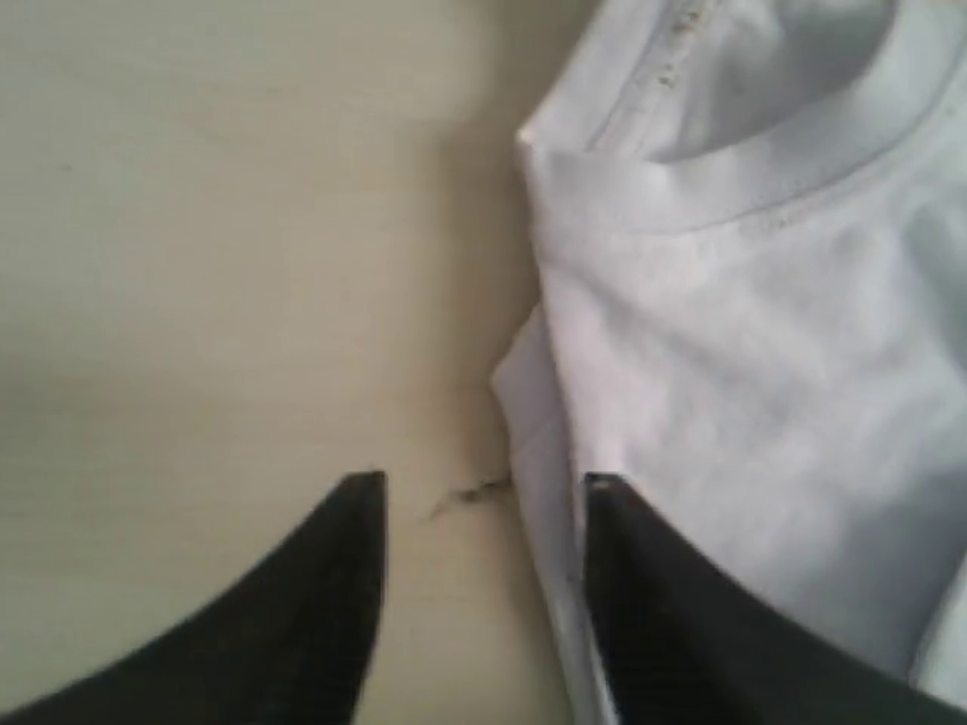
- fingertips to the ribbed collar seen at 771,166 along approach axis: 88 millimetres
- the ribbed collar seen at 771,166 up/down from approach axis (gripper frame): 44 millimetres up
